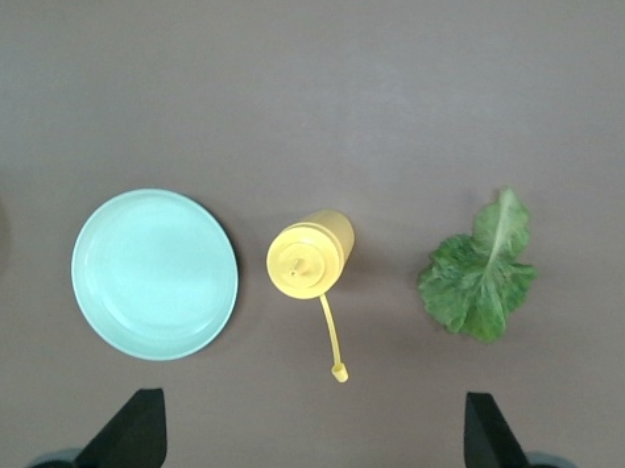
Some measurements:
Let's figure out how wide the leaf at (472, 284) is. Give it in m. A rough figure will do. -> Approximately 0.14 meters.
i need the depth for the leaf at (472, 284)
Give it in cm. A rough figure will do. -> Its depth is about 56 centimeters.
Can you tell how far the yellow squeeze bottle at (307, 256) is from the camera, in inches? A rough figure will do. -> Roughly 16 inches from the viewpoint.
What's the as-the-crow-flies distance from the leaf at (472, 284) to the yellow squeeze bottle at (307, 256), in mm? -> It comes to 225 millimeters.
